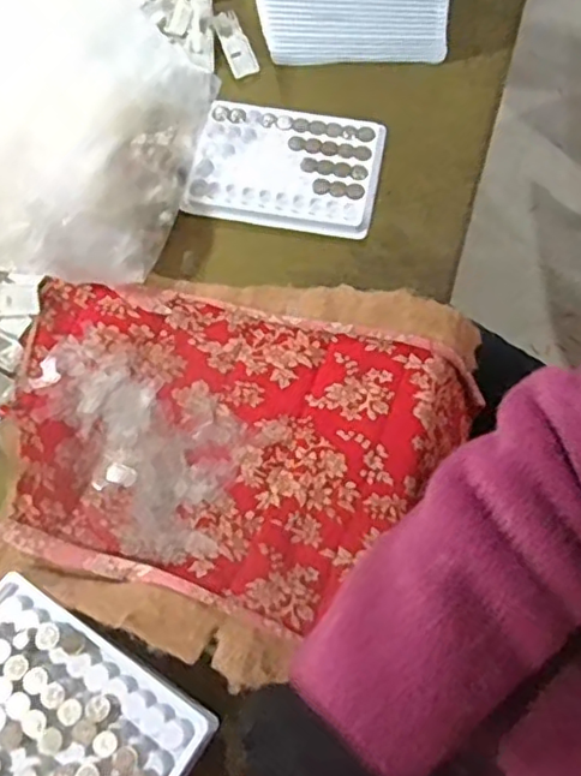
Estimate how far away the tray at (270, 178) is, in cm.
48.4
